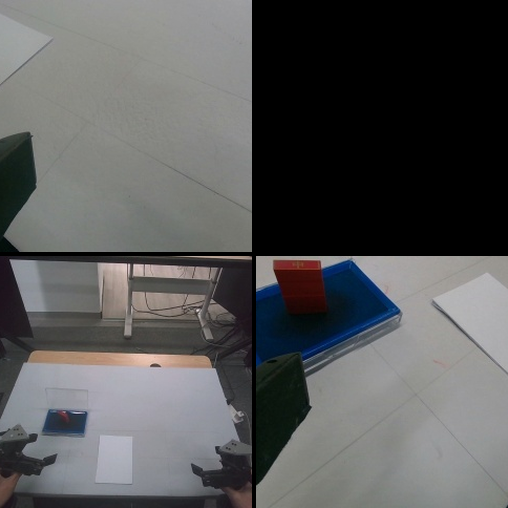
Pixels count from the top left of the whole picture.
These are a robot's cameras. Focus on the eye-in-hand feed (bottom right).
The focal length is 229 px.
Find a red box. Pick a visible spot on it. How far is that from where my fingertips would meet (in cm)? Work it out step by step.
Where the fingertips would meet: pixel (414, 372), depth ~ 10.8 cm
Red box: pixel (300, 285), depth ~ 17.3 cm
Forward = object depth - fingertip depth = 17.3 - 10.8 = 6.5 cm
Right of the fingertips ~ -8.4 cm
Down from the fingertips ~ -6.9 cm
Straight-line distance = sqrt(forward**2 + right**2 + down**2) = sqrt(6.5**2 + (-8.4)**2 + (-6.9)**2) = 12.7 cm
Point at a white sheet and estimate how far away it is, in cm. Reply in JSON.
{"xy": [507, 329], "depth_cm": 25.2}
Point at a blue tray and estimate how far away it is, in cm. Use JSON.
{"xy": [355, 321], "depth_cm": 20.2}
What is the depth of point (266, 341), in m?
0.178
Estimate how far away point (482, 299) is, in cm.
26.8
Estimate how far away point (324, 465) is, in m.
0.156
